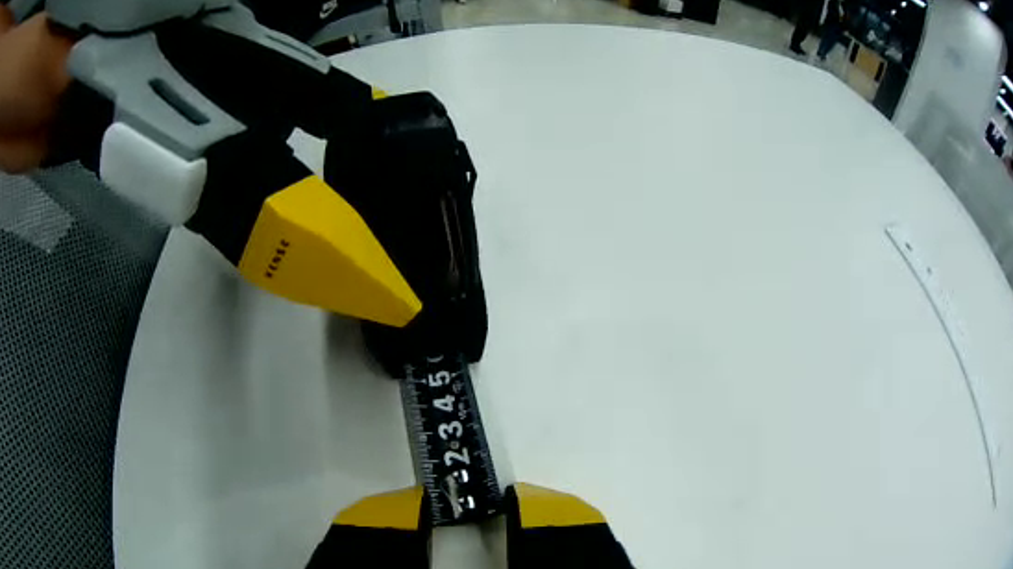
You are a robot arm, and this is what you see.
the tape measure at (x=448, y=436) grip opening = 2.4 cm
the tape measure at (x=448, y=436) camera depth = 12.6 cm
